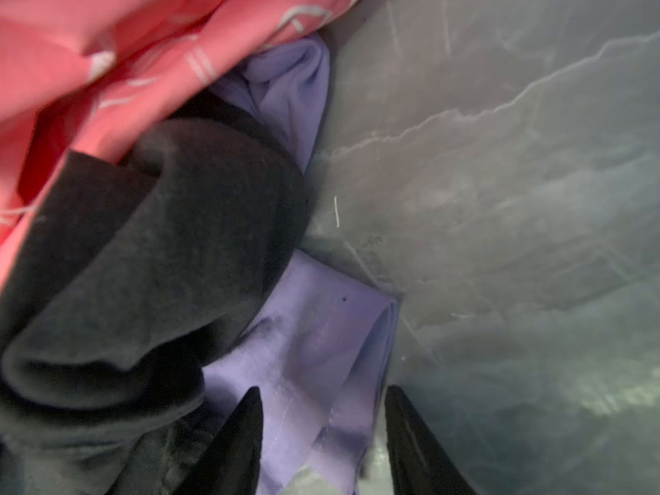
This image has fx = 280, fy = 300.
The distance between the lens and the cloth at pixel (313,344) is 0.11 metres.
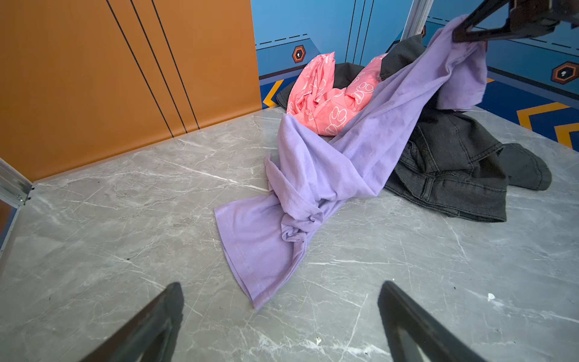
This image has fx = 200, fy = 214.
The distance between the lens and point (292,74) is 0.63 metres.
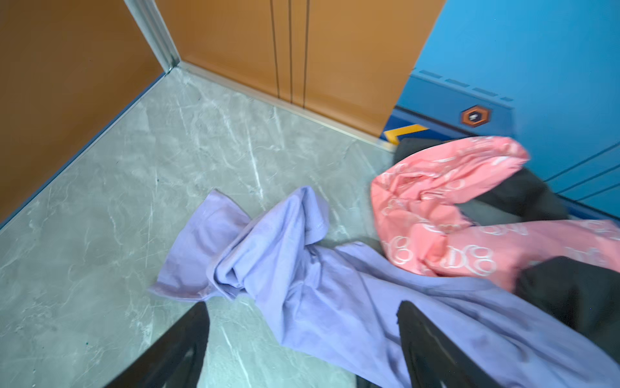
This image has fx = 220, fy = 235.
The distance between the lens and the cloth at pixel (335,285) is 0.32 metres.
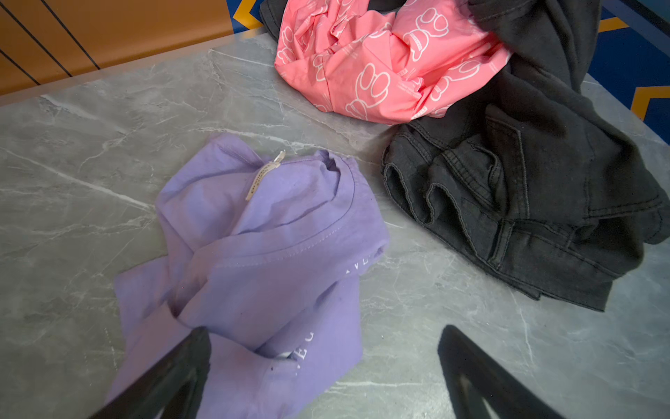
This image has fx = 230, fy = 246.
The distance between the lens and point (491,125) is 0.28 metres.
